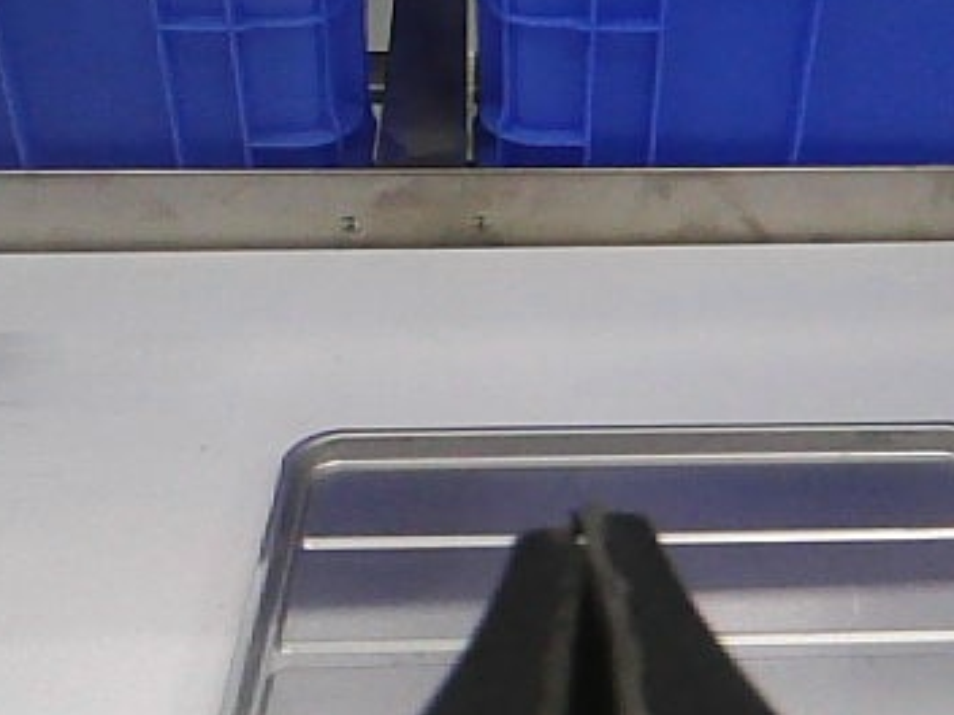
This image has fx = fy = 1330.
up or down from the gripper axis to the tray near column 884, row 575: Down.
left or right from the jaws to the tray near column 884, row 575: Right.
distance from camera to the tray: 39.5cm.
